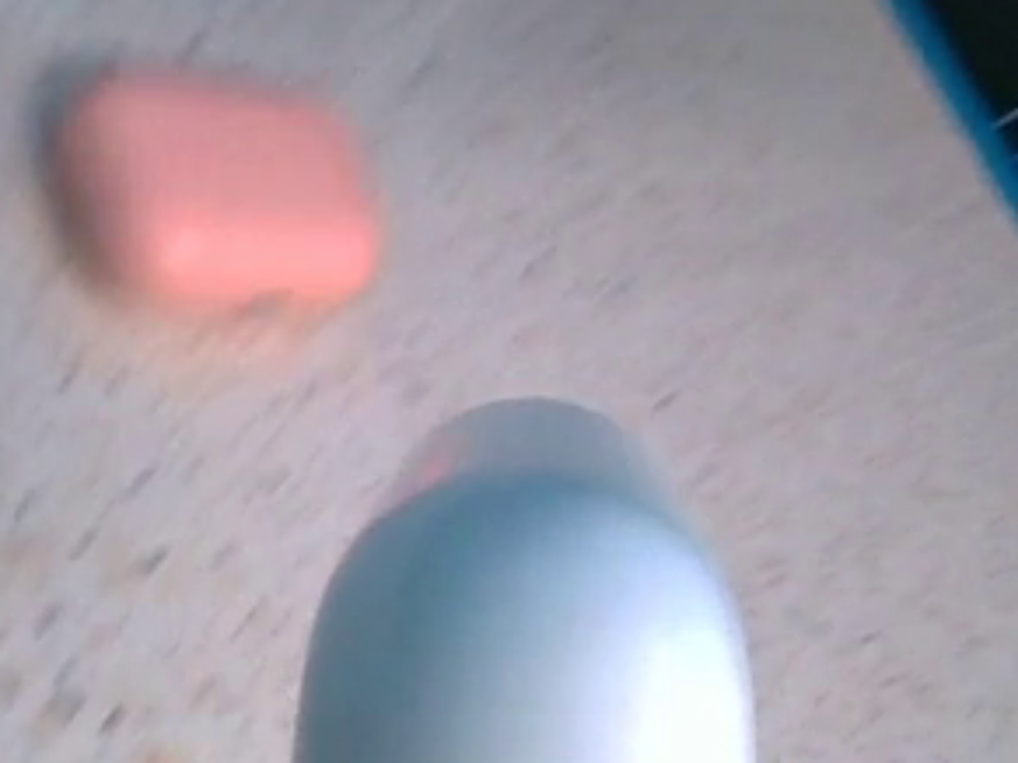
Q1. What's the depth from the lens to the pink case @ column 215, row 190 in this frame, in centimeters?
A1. Roughly 23.0 centimeters.

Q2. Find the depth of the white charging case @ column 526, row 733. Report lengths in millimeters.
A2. Roughly 55 millimeters.

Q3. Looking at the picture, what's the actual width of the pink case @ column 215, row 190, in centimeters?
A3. Roughly 5.9 centimeters.

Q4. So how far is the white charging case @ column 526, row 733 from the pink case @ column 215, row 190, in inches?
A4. Roughly 7.4 inches.

